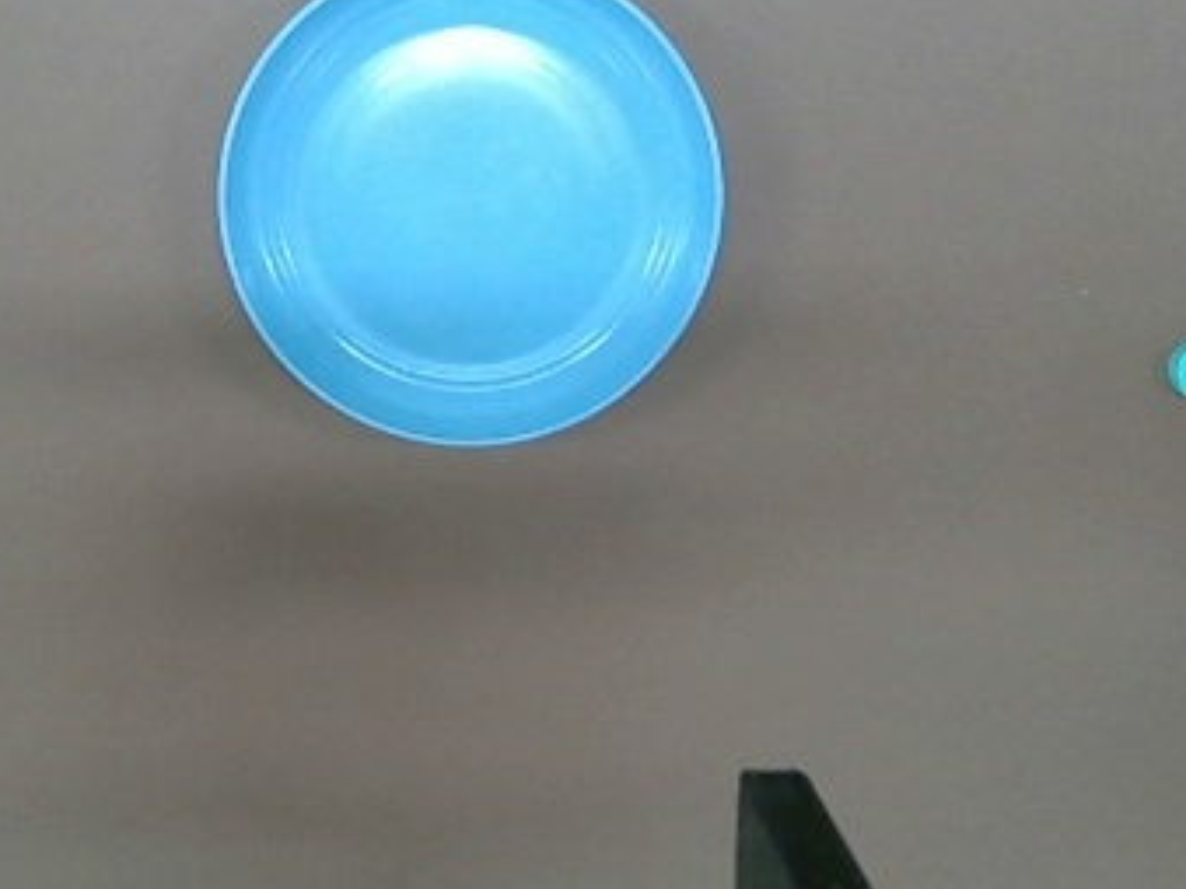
### How broad is the blue plate?
19.7 centimetres.

### How far into the scene is the blue plate, counting from the camera?
55.0 centimetres.

